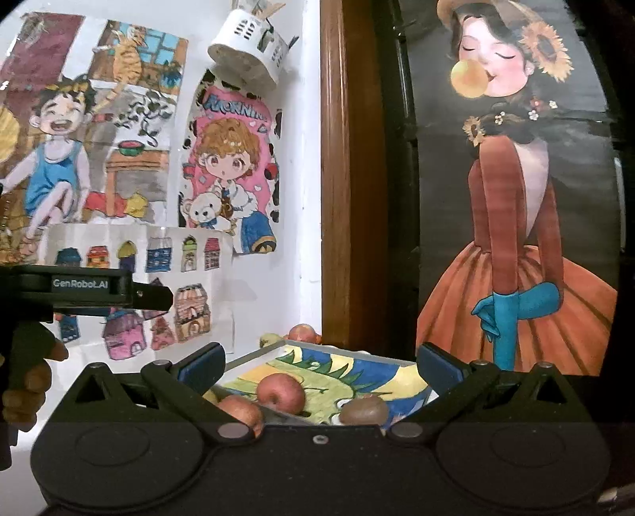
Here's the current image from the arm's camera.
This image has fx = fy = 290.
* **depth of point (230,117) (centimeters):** 54.7
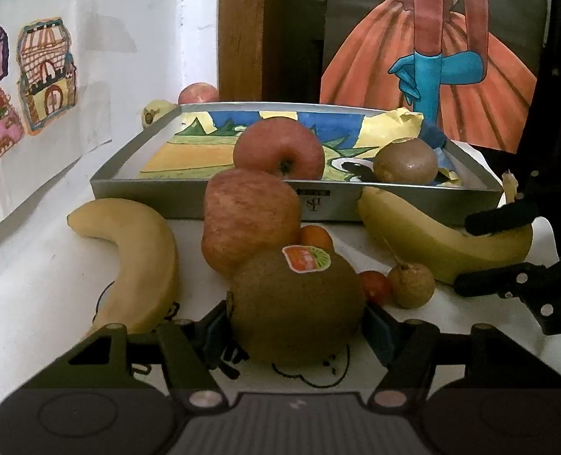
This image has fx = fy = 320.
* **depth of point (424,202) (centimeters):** 22.3
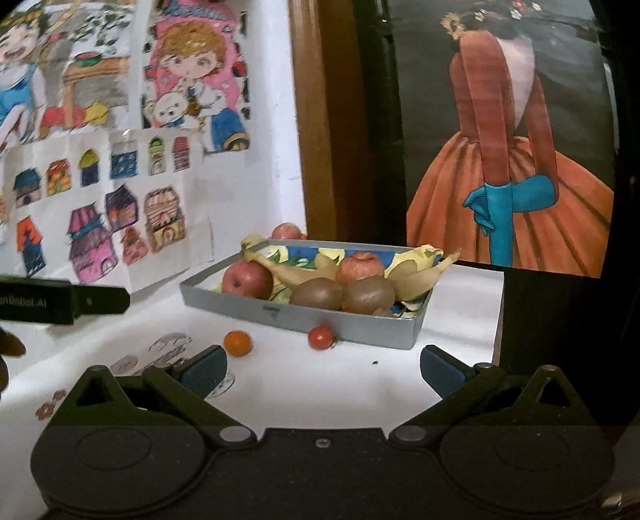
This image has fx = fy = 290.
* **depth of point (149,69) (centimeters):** 35.3
